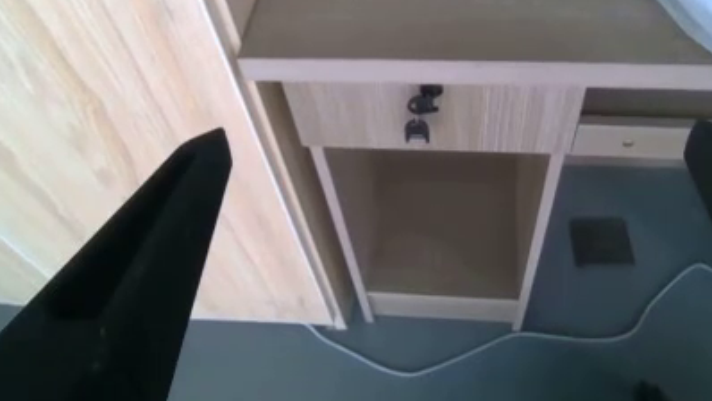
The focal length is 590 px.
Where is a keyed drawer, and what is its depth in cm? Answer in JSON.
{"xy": [351, 115], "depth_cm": 60.3}
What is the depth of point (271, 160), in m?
0.66
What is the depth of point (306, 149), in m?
0.75
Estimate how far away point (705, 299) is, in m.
1.12
